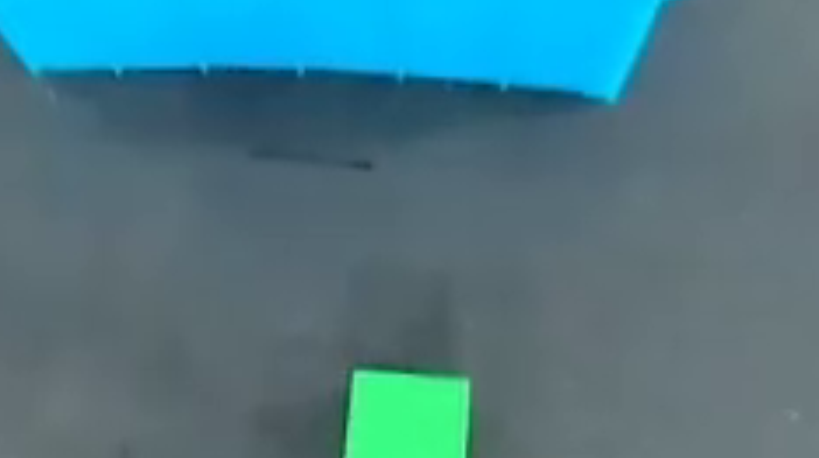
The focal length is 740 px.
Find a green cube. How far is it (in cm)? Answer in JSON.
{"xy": [407, 417], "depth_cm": 17.8}
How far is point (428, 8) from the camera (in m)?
0.198
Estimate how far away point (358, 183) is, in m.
0.225
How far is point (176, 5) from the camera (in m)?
0.198
